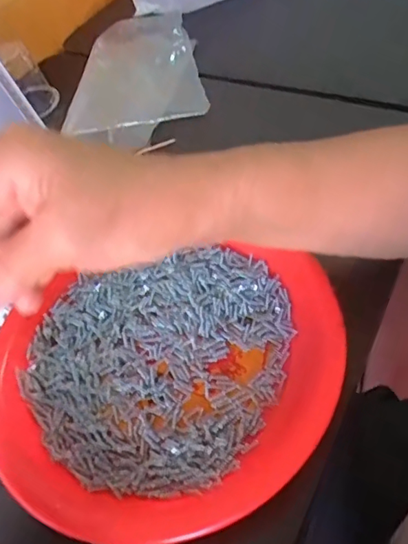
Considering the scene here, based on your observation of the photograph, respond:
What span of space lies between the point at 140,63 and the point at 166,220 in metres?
0.405

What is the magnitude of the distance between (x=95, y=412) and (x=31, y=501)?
6.0 centimetres

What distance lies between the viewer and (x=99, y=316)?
0.373 m

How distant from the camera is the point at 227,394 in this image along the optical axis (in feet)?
1.063

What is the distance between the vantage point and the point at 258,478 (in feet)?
0.924

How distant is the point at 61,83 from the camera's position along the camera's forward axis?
0.593m

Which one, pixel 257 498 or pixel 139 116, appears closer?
pixel 257 498

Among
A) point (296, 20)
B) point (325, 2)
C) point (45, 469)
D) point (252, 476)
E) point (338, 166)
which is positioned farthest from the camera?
point (296, 20)

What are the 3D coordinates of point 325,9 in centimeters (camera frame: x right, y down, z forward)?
(20.4, -43.8, 81.3)

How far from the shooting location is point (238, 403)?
31.9 centimetres

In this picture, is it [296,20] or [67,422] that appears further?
[296,20]

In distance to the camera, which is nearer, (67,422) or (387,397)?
(67,422)

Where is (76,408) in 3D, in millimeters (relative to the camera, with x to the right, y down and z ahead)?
(-81, 87, 337)

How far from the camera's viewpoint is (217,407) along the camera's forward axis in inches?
12.64

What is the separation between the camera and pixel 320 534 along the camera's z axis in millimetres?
510

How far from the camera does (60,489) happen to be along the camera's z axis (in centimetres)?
30.4

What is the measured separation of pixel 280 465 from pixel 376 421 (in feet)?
0.918

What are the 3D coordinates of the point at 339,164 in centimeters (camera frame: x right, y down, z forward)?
(7.1, -5.5, 25.6)

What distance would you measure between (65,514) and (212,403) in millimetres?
100

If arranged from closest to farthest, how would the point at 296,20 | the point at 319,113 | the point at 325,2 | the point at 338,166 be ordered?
the point at 338,166 < the point at 319,113 < the point at 325,2 < the point at 296,20

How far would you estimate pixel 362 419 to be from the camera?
1.723 ft

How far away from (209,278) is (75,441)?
139 mm

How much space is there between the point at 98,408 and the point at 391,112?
0.368m
